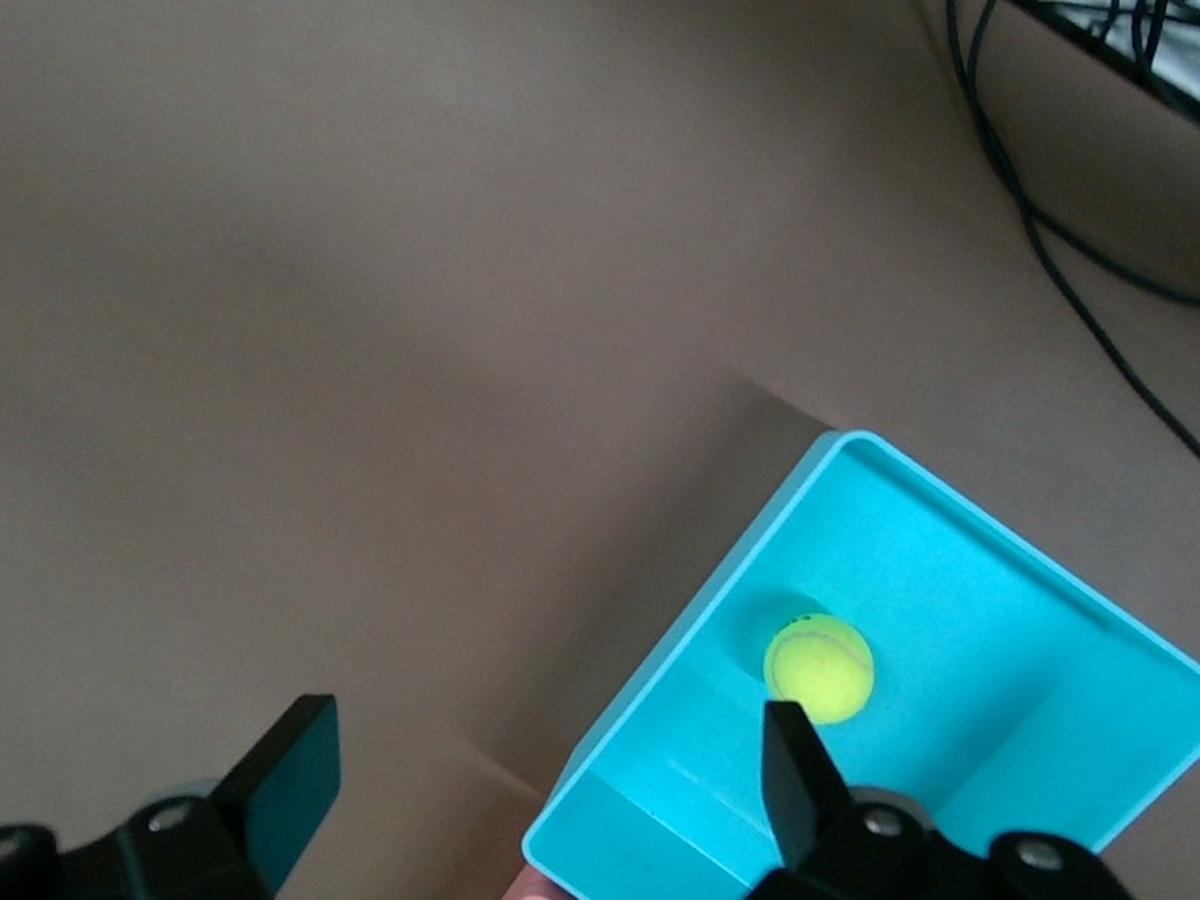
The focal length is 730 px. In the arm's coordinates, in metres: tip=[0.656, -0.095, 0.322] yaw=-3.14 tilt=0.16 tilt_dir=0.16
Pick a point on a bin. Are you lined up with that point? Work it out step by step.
Bin: pixel (713, 600)
Where the gripper would land: (658, 477)
Offset right in the image: about 0.035 m
Offset up in the image: about -0.050 m
Image right, in the arm's axes = (cos(yaw), sin(yaw)) = (cos(-3.14), sin(-3.14)) = (-1.000, -0.002)
Image up, in the arm's axes = (-sin(yaw), cos(yaw)) = (0.002, -1.000)
Move = offset right * image right + offset up * image up = 0.035 * (-1.000, -0.002) + (-0.050) * (0.002, -1.000) = (-0.035, 0.050) m
Target = tip + move = (0.656, -0.095) + (-0.035, 0.050) = (0.621, -0.045) m
Length of the move = sqrt((-0.035)^2 + 0.050^2) = 0.061 m
Lined up (within 0.02 m)? 0.061 >= 0.02, so no
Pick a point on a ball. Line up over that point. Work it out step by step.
Ball: pixel (820, 672)
Where the gripper would land: (658, 477)
Offset right in the image: about 0.097 m
Offset up in the image: about -0.102 m
Image right, in the arm's axes = (cos(yaw), sin(yaw)) = (cos(-3.14), sin(-3.14)) = (-1.000, -0.002)
Image up, in the arm's axes = (-sin(yaw), cos(yaw)) = (0.002, -1.000)
Move = offset right * image right + offset up * image up = 0.097 * (-1.000, -0.002) + (-0.102) * (0.002, -1.000) = (-0.097, 0.102) m
Target = tip + move = (0.656, -0.095) + (-0.097, 0.102) = (0.559, 0.007) m
Length of the move = sqrt((-0.097)^2 + 0.102^2) = 0.141 m
Already lined up (within 0.02 m)? 0.141 >= 0.02, so no
